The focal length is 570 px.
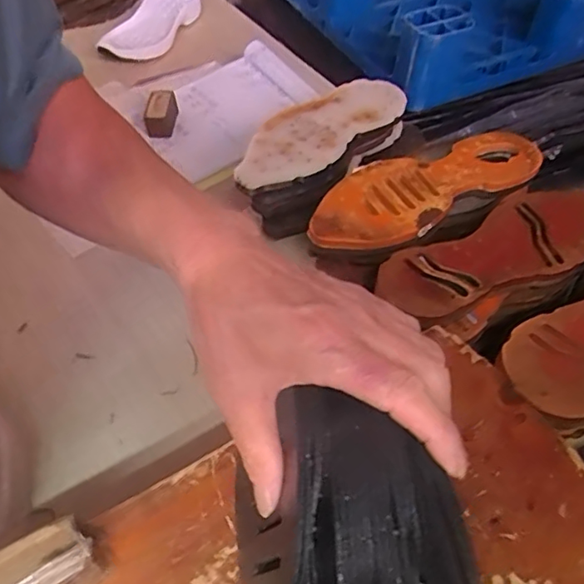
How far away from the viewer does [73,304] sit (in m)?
0.668

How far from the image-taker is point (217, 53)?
1.049 m

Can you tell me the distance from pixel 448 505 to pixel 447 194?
41.8cm

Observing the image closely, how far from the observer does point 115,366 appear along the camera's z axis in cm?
61.2

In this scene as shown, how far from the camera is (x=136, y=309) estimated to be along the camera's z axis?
0.656 m

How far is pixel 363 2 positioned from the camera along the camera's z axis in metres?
1.245

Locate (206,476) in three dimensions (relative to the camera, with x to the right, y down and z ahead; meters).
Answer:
(-0.052, 0.112, 0.343)

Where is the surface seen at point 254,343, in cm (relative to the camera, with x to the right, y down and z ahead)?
(-1.7, 2.4, 26.5)

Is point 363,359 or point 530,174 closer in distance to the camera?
point 363,359

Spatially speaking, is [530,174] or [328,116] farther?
[328,116]

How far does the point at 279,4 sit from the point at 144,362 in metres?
1.035

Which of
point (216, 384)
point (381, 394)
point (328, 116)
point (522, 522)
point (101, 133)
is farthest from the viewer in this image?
point (328, 116)

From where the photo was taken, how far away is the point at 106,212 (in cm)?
33.6

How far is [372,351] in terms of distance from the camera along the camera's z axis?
0.840ft

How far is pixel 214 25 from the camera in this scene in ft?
3.534

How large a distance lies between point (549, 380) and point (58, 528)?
0.361m

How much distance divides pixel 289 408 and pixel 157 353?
1.236ft

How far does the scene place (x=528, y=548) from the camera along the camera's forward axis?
0.317 m

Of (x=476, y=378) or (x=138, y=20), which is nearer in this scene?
(x=476, y=378)

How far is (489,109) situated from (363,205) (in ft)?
2.249

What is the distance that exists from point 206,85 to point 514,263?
1.999ft

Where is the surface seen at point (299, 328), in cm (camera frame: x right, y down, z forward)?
(0.4, 1.7, 25.8)

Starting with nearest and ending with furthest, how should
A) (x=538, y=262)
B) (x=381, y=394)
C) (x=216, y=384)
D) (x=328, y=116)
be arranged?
(x=381, y=394)
(x=216, y=384)
(x=538, y=262)
(x=328, y=116)
